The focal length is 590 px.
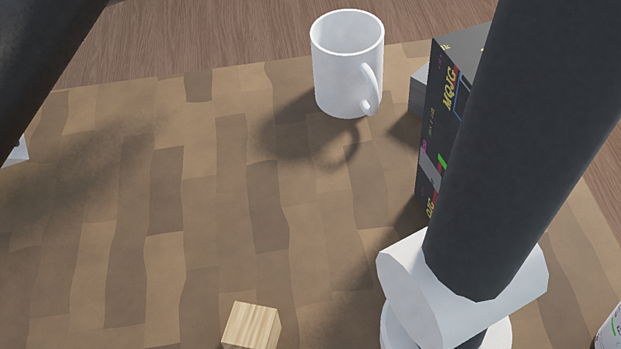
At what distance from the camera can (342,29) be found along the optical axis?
693 millimetres

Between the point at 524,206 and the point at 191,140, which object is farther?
the point at 191,140

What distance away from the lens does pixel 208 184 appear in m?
0.65

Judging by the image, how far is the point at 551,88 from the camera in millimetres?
219

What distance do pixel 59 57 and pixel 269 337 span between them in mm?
284

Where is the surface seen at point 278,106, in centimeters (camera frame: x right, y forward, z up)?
(-3.9, 71.9, 8.3)

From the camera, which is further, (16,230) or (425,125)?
(16,230)

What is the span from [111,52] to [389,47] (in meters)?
1.69

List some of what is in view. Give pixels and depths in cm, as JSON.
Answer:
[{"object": "mug", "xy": [350, 70], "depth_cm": 64.0}]

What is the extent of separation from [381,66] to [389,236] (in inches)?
7.89

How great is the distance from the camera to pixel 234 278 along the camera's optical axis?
22.61 inches

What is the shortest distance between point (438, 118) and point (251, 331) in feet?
0.79

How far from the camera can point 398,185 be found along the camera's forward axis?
2.073 feet

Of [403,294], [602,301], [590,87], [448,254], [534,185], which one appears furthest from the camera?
[602,301]

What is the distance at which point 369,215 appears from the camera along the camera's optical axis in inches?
24.01

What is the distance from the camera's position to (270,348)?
1.664 ft

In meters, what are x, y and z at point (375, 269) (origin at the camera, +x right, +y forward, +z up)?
(0.063, 0.570, -0.092)

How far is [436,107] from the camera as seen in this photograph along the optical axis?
0.50 metres
